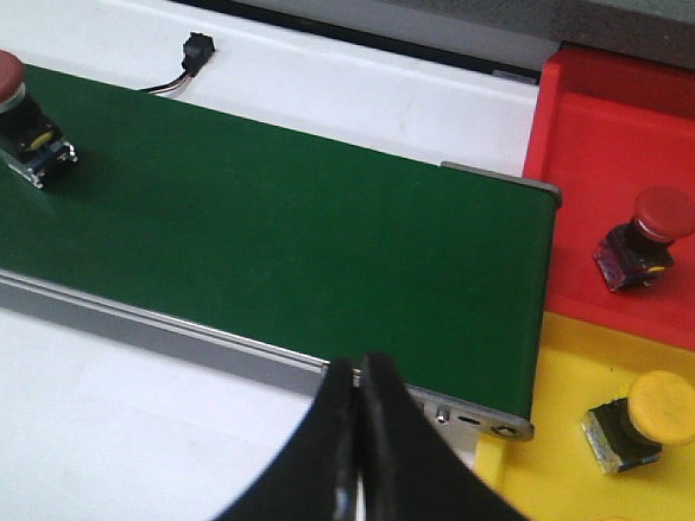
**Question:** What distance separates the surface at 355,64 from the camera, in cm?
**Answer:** 52.0

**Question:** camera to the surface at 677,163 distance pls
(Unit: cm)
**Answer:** 46.5

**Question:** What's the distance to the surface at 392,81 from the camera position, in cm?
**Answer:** 50.9

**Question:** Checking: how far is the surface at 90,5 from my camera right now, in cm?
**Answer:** 55.5

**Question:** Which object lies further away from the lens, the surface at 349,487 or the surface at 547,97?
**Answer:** surface at 547,97

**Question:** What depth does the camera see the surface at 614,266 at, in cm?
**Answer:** 39.2

